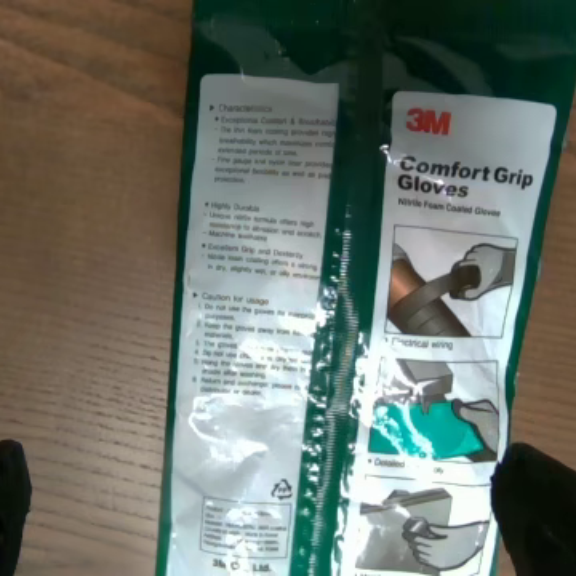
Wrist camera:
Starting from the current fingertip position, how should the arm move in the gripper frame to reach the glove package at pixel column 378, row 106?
Head 4.3 centimeters right, 5.0 centimeters up and 11.9 centimeters forward.
